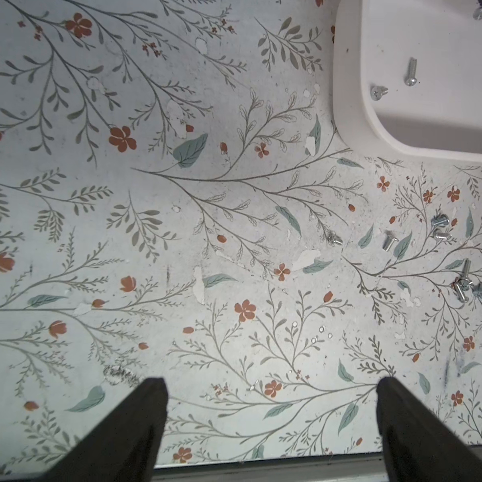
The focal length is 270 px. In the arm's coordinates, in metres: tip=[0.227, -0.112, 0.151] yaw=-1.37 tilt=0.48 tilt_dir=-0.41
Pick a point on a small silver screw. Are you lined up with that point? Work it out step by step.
Small silver screw: at (410, 81)
Going straight down, the gripper lands at: (229, 286)
Gap right in the image ≈ 0.177 m
Gap up in the image ≈ 0.179 m
Image right, in the arm's axes = (cos(yaw), sin(yaw)) = (cos(-1.37), sin(-1.37)) = (0.199, -0.980)
Image up, in the arm's axes = (-sin(yaw), cos(yaw)) = (0.980, 0.199)
Move = gap right · image right + gap up · image up = 0.177 · (0.199, -0.980) + 0.179 · (0.980, 0.199) = (0.211, -0.138) m
New position = tip + move = (0.227, -0.112) + (0.211, -0.138) = (0.438, -0.250) m
Length of the move = √(0.211² + (-0.138)²) = 0.252 m
Lined up (within 0.02 m)? 0.252 ≥ 0.02, so no
